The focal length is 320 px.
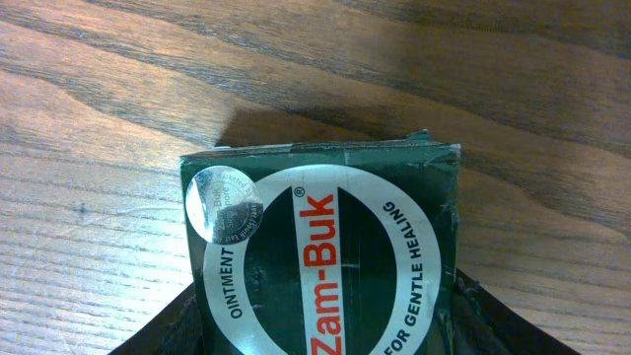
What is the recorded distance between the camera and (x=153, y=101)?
9.3cm

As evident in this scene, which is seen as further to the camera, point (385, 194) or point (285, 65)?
point (285, 65)

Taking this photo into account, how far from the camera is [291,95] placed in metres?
0.092

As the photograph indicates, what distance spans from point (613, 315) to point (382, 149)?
3.90 inches

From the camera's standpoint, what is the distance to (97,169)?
0.097 m

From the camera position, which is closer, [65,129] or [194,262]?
[194,262]

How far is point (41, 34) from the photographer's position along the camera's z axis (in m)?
0.091

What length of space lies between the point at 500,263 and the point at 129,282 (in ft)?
0.386

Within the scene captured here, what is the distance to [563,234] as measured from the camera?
3.81 inches

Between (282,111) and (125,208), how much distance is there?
5.7 cm

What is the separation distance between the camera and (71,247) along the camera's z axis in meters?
0.101

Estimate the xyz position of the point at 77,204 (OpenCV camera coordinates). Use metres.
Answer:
(-0.073, 0.009, 0.099)

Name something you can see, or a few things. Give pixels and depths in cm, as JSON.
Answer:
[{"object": "box", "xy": [325, 248], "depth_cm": 7.2}, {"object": "wooden table", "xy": [119, 118], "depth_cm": 9.4}]

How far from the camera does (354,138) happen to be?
94 mm

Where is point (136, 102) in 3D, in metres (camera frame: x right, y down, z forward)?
(-0.052, -0.022, 0.093)

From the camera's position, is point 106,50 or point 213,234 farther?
point 106,50

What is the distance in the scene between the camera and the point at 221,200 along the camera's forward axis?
0.070m
